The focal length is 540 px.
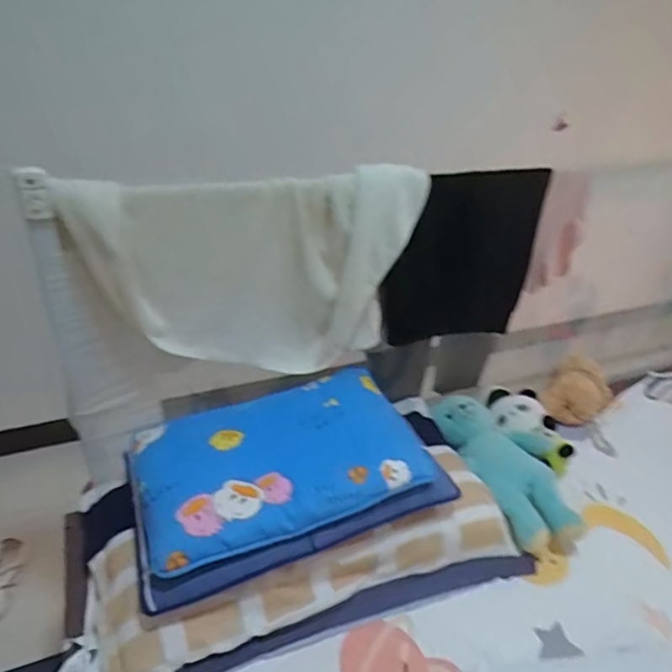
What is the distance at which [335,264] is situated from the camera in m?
0.952

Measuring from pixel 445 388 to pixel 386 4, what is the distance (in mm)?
863

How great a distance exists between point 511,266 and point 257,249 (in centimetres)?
52.2

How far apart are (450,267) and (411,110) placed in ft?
0.965

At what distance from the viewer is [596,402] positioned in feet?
4.280

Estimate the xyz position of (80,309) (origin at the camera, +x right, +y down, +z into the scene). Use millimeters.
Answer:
(-412, -43, 878)

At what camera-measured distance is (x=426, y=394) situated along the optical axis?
1388 mm

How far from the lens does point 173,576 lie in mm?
759

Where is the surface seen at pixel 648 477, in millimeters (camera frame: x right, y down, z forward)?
(688, 311, 1202)

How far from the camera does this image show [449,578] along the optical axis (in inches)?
37.78

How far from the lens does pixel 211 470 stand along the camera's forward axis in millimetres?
872

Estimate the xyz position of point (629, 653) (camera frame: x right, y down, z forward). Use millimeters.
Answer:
(441, 476, 818)

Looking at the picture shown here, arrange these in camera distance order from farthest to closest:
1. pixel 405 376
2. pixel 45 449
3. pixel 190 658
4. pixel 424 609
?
pixel 45 449 → pixel 405 376 → pixel 424 609 → pixel 190 658

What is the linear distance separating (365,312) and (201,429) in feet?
1.182

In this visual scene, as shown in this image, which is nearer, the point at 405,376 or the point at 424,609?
the point at 424,609

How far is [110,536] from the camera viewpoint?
0.928 meters

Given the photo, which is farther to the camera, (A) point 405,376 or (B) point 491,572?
(A) point 405,376

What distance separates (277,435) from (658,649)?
66.8cm

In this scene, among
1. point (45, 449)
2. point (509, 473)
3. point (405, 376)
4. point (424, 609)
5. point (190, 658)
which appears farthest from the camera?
point (45, 449)

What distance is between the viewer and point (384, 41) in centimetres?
79.3

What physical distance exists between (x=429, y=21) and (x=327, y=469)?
71.7cm

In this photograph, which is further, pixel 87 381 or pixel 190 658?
pixel 87 381

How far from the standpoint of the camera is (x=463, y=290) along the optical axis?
42.52 inches
